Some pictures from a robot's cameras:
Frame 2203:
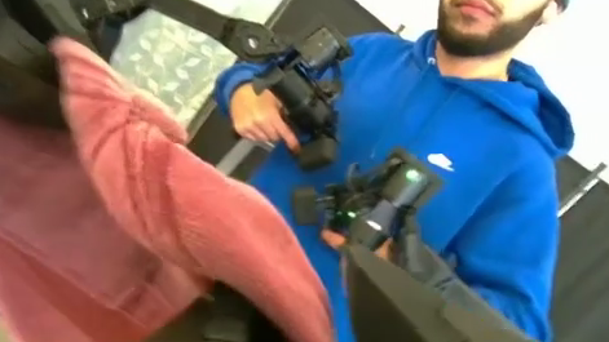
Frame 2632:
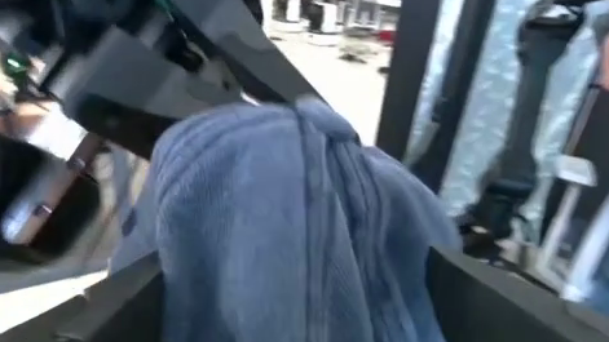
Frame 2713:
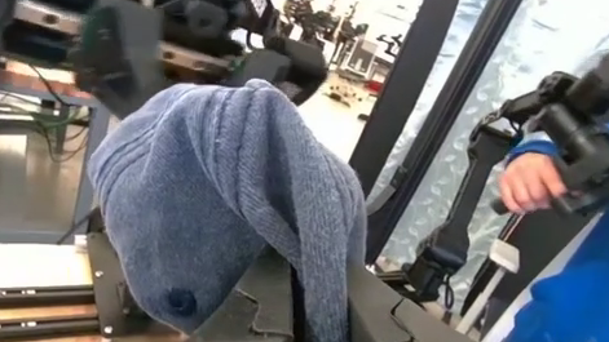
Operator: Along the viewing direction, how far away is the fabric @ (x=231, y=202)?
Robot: Roughly 0.098 meters.
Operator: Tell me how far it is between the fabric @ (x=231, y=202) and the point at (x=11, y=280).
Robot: Roughly 0.584 meters.
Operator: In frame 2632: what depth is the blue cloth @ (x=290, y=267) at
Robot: Roughly 0.090 meters.
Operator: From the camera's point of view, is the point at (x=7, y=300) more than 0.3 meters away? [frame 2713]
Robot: Yes.
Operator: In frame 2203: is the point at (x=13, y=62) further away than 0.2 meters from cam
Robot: No.
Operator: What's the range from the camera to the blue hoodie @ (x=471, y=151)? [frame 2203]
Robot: Roughly 0.764 meters.
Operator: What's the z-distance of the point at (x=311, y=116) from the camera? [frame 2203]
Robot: Roughly 0.713 meters.
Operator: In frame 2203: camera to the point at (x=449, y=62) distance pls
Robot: Roughly 0.802 meters.
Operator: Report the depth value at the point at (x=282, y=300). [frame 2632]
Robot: Roughly 0.088 meters.
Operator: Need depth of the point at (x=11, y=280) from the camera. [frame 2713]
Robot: Roughly 0.525 meters.
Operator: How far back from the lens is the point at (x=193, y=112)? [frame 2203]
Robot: Roughly 2.323 meters.
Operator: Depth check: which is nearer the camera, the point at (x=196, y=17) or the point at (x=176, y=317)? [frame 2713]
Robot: The point at (x=176, y=317).
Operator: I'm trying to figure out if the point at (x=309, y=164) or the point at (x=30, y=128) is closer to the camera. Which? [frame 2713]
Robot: The point at (x=309, y=164).
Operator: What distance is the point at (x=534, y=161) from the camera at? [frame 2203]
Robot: Roughly 0.751 meters.
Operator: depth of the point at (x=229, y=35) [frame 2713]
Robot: Roughly 0.260 meters.
